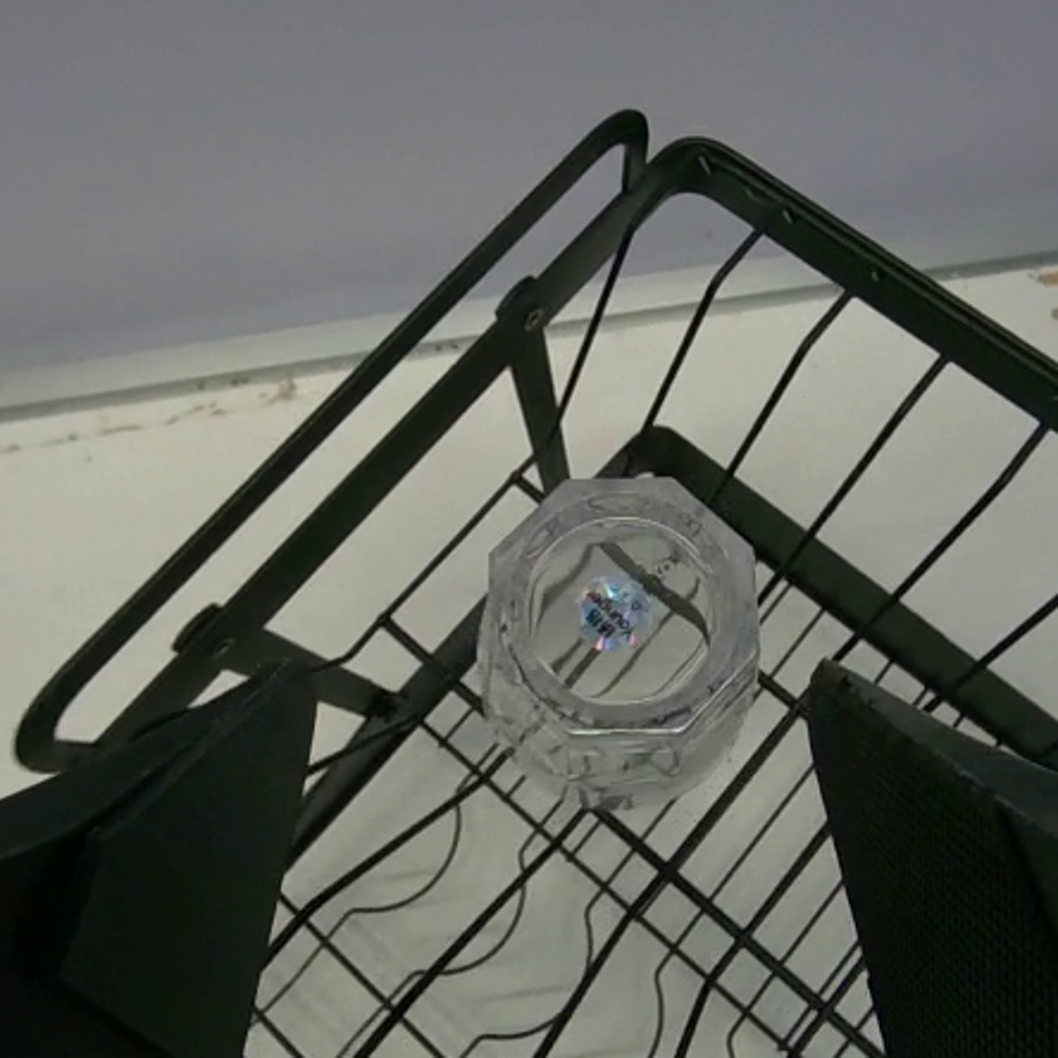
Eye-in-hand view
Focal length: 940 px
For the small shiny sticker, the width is 0.5 in.
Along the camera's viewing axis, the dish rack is 14.7 in out.
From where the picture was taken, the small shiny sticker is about 6.2 in away.
